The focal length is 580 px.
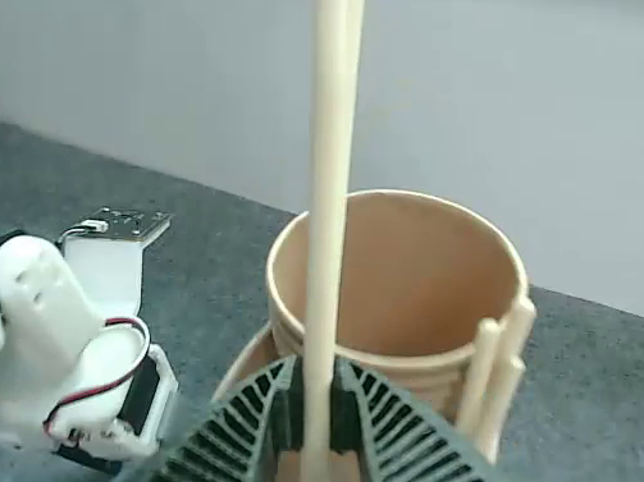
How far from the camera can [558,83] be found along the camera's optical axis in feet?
1.160

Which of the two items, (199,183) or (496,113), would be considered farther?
(199,183)

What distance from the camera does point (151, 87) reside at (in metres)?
0.525

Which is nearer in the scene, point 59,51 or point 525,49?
point 525,49

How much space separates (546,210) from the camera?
0.399m

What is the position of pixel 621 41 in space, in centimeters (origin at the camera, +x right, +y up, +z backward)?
(17.2, 11.5, -32.5)

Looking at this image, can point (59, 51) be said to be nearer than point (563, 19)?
No

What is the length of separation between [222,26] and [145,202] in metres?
0.164

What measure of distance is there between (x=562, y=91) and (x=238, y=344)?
261 mm

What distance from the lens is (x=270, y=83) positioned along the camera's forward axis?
0.461 m

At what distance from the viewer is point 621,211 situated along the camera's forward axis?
37.4 centimetres

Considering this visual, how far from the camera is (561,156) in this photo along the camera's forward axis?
375 mm

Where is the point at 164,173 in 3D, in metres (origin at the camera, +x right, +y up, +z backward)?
(-0.148, 0.064, -0.560)

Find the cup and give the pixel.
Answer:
[407, 275]

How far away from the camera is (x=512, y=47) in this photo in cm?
35.7

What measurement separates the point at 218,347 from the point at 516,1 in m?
0.281

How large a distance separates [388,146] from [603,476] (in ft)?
0.858

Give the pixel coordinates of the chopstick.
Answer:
[332, 205]

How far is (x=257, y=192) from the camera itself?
52.6 cm
